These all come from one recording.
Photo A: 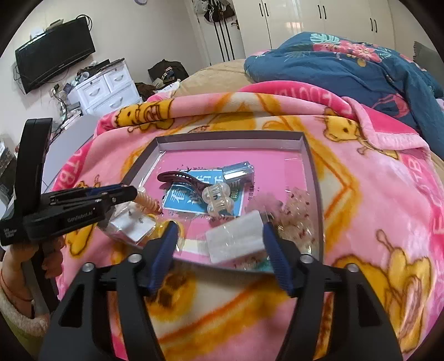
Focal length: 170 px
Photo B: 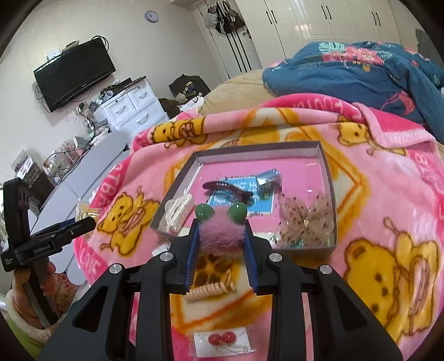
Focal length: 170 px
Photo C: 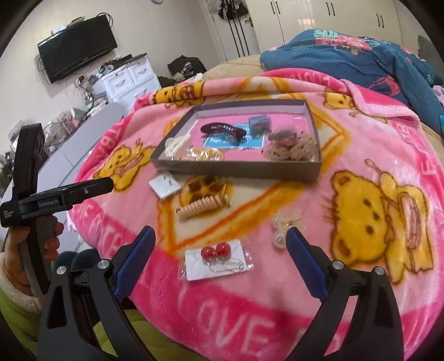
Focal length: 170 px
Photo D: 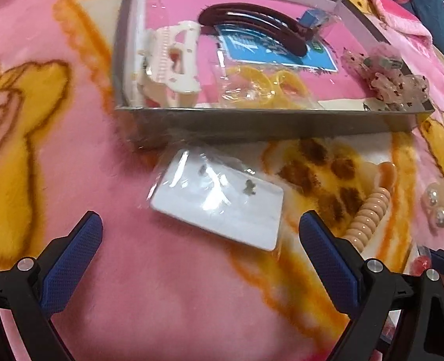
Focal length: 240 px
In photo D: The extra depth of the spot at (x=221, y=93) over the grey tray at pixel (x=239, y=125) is 0.03 m.
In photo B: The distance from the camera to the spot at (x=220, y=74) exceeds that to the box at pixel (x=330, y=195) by 2.73 m.
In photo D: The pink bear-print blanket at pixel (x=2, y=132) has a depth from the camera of 0.11 m.
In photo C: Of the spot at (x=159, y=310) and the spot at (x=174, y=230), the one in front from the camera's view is the spot at (x=159, y=310).
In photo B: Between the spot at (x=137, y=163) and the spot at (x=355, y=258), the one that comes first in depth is the spot at (x=355, y=258).
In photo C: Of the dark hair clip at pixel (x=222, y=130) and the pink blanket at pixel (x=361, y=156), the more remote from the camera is the dark hair clip.
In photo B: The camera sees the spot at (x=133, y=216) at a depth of 0.39 m.
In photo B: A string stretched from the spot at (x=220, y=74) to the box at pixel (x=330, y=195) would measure 3.51 m.
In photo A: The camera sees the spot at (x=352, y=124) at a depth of 0.28 m.
